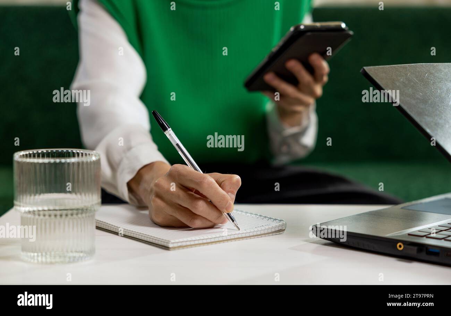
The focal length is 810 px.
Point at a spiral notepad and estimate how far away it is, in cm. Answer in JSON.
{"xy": [182, 237], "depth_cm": 78.4}
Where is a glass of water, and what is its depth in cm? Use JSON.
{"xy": [57, 203], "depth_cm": 72.2}
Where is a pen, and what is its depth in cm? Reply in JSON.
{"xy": [184, 153], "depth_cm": 82.4}
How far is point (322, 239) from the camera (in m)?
0.81
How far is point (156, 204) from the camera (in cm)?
83.0
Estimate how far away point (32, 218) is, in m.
0.72
